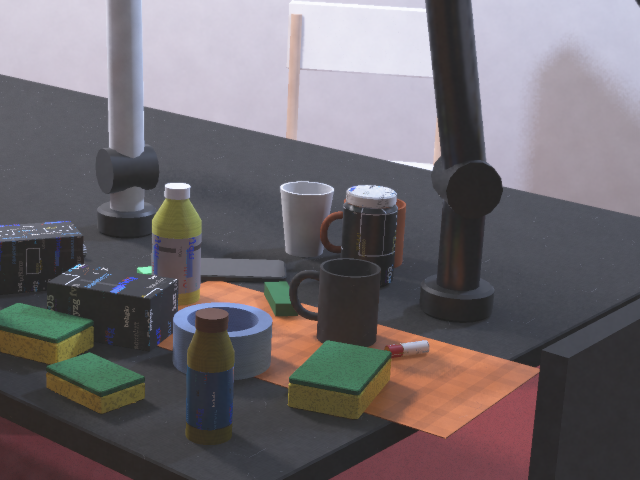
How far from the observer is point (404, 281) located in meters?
1.654

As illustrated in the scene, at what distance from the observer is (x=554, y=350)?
844mm

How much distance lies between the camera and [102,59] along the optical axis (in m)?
4.483

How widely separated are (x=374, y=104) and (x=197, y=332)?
3.322m

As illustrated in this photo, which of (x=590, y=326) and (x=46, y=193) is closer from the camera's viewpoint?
(x=590, y=326)

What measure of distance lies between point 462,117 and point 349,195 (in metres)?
0.207

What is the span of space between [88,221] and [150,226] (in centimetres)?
11.4

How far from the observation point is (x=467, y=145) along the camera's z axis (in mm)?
1467

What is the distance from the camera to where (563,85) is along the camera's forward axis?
4322mm

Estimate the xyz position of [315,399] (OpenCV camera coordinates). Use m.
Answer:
(-0.004, 0.156, 1.243)

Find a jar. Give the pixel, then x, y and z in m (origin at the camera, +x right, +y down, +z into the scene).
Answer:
[371,227], at (0.064, -0.016, 1.589)

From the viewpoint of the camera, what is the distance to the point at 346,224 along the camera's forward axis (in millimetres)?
1606

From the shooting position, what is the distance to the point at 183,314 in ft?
4.451

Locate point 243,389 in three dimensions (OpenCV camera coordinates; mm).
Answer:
(-78, 152, 1297)

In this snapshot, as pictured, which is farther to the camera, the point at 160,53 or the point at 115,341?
the point at 160,53

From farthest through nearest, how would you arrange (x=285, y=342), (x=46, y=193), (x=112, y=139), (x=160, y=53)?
(x=160, y=53) > (x=46, y=193) > (x=112, y=139) > (x=285, y=342)

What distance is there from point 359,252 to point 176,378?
370mm

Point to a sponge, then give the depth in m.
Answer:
[95, 383], 1.232 m

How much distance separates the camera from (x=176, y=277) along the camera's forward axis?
1.511 meters
